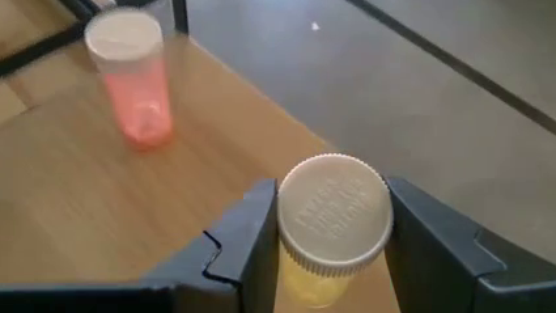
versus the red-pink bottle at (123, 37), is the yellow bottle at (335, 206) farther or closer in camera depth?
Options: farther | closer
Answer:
closer
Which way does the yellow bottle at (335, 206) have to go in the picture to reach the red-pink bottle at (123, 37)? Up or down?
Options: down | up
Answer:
up
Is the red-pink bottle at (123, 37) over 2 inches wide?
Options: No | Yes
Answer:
No
